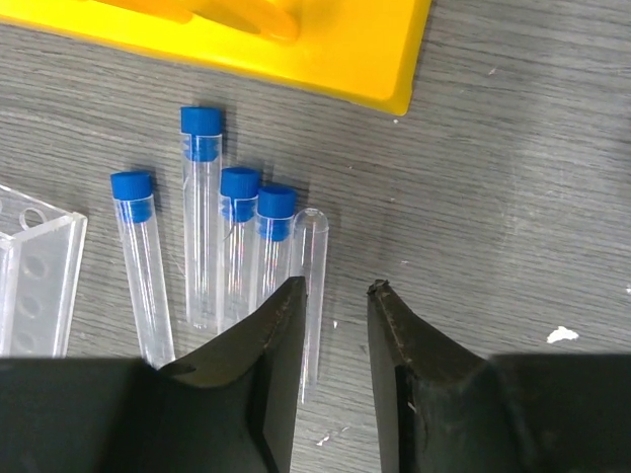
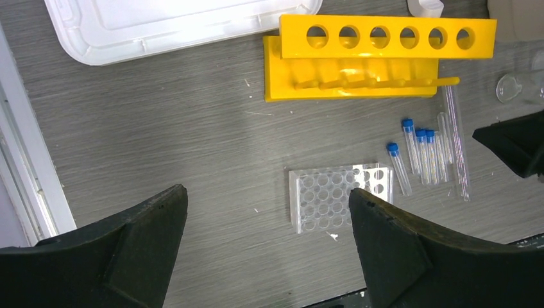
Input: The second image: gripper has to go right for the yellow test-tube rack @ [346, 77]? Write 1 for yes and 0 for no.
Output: 1
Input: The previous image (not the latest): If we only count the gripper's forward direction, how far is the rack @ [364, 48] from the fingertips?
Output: Something like 3.8 centimetres.
